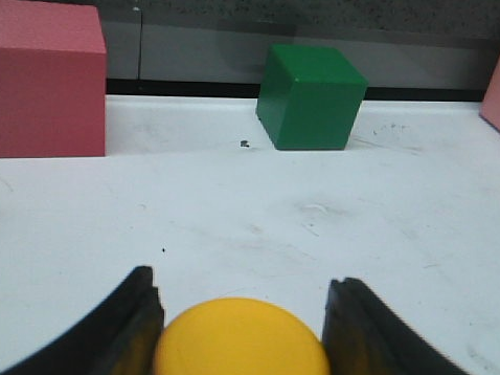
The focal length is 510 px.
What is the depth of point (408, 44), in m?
0.387
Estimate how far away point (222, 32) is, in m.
0.338
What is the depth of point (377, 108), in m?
0.397
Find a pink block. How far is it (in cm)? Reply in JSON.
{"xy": [37, 53], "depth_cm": 23.6}
